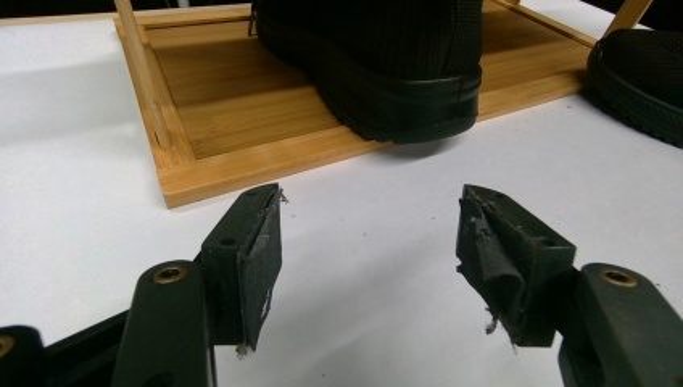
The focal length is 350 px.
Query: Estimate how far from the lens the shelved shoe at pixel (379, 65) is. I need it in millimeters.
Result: About 195 millimeters
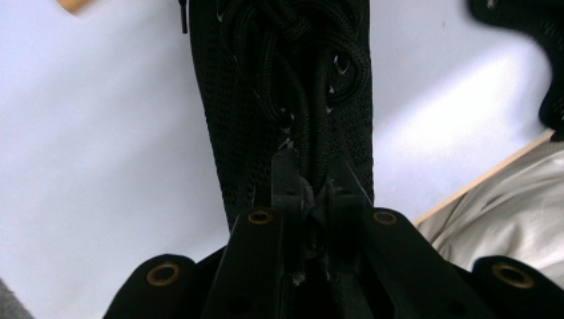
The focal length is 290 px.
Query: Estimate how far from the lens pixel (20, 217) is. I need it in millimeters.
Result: About 203 millimeters
